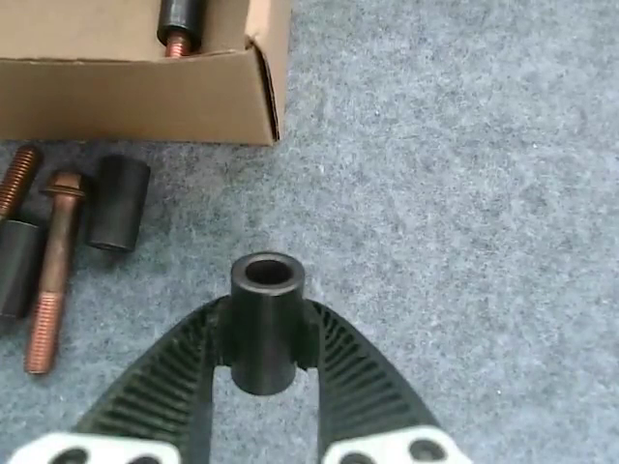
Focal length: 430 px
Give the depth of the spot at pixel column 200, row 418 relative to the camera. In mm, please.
88 millimetres.
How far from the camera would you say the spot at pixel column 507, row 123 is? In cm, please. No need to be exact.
19 centimetres.
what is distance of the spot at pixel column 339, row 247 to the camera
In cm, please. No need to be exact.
18 centimetres.
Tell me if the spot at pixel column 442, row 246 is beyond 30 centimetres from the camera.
No.
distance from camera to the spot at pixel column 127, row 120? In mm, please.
163 millimetres.
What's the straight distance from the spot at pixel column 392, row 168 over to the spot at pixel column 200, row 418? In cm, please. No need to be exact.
13 centimetres.
